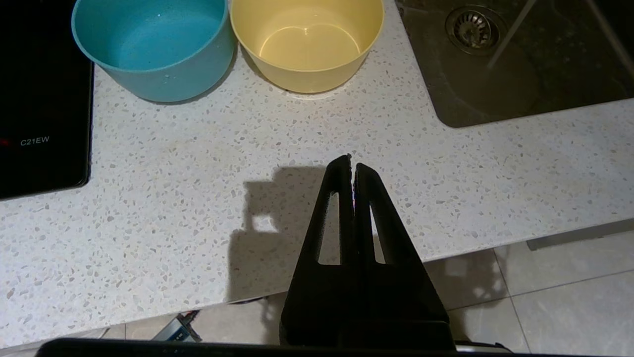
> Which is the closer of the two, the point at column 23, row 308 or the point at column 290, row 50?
the point at column 23, row 308
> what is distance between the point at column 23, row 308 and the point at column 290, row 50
approx. 28.8 cm
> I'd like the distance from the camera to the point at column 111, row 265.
approx. 23.4 cm
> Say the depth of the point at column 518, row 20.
approx. 31.8 cm
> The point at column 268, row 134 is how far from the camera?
approx. 27.2 cm
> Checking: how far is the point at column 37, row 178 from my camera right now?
approx. 25.0 cm
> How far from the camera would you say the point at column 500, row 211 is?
approx. 25.0 cm
